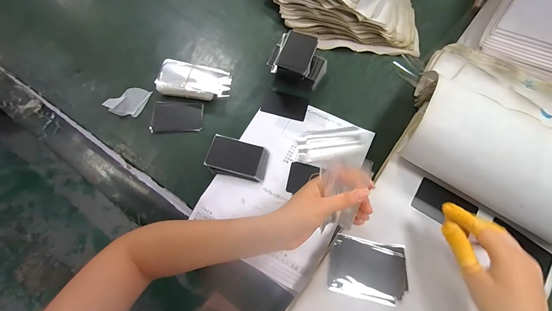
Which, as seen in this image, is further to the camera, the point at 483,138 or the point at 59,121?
the point at 59,121

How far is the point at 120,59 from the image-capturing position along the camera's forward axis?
1.732ft

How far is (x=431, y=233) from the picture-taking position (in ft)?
1.198

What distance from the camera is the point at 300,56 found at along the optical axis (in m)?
0.472

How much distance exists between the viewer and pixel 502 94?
486 mm

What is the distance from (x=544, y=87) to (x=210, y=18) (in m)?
0.659

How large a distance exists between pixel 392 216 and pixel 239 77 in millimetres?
369

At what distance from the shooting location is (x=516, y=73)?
1.635 ft

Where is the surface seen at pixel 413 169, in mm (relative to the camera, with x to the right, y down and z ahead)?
(211, 22, 404)

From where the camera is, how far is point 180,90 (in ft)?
1.577

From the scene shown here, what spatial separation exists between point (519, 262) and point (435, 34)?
510mm

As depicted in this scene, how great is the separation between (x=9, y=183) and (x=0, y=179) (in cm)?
6.3

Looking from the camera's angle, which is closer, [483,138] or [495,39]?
[483,138]

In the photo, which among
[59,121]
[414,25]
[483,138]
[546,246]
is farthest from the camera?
[414,25]

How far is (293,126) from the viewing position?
0.480 meters

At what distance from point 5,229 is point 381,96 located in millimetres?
1524

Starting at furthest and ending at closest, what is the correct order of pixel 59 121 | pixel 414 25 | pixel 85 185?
1. pixel 85 185
2. pixel 414 25
3. pixel 59 121

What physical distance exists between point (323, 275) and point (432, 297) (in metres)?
0.138

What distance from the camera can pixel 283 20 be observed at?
58.5 centimetres

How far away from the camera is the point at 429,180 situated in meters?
0.397

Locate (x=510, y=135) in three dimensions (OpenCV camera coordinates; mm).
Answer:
(285, -24, 321)

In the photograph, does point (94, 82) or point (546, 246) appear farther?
point (94, 82)

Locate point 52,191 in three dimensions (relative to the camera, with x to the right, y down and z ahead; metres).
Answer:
(-1.034, 0.167, 1.220)
